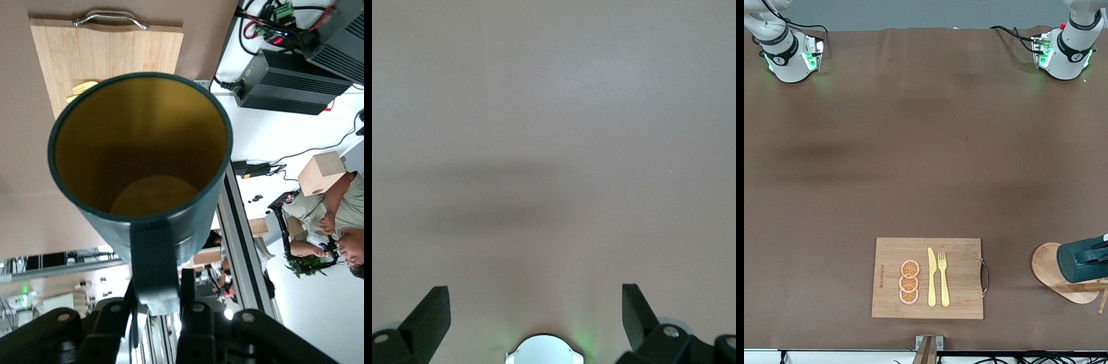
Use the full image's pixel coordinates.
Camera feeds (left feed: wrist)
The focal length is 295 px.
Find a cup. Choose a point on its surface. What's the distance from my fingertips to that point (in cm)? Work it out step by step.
Where the fingertips would meet: pixel (163, 296), depth: about 16.4 cm
Cup: pixel (142, 174), depth: about 20.5 cm
Ahead = object depth - fingertip depth = 20.5 - 16.4 = 4.1 cm
Right of the fingertips: about -1.7 cm
Down from the fingertips: about -7.0 cm
Distance = sqrt(ahead^2 + right^2 + down^2) = sqrt(4.1^2 + (-1.7)^2 + (-7.0)^2) = 8.3 cm
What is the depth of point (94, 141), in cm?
15.6
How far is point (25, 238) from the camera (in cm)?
129.7
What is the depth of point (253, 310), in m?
0.112
